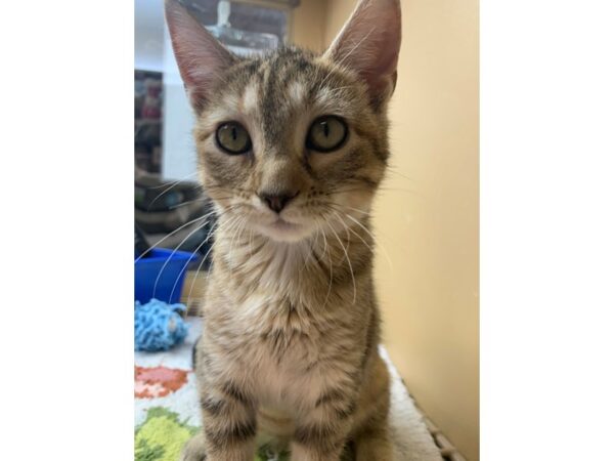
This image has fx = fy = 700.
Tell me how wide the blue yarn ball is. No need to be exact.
7 cm.

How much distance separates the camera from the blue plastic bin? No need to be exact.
111 cm.

